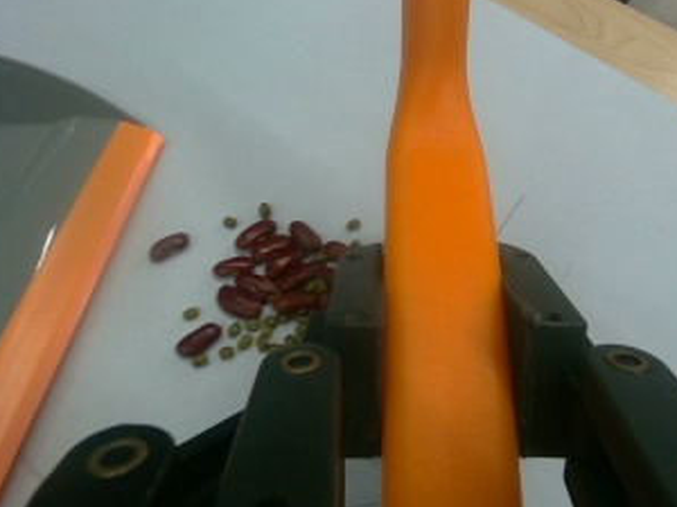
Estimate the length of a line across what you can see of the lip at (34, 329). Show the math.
Actual size ≈ 1.9 cm
Opposite edges: (11, 316), (66, 347)
Size in the image = √((66 - 11)² + (347 - 316)²) = 63 px
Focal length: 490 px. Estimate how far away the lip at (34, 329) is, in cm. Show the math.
Depth = focal length · actual size / size in the image = 490 · 1.9 / 63 = 14.8 cm
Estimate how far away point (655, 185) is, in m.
0.219
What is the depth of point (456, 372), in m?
0.081
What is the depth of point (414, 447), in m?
0.075
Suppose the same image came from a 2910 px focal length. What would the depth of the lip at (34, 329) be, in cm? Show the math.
Depth = focal length · actual size / size in the image = 2910 · 1.9 / 63 = 87.8 cm
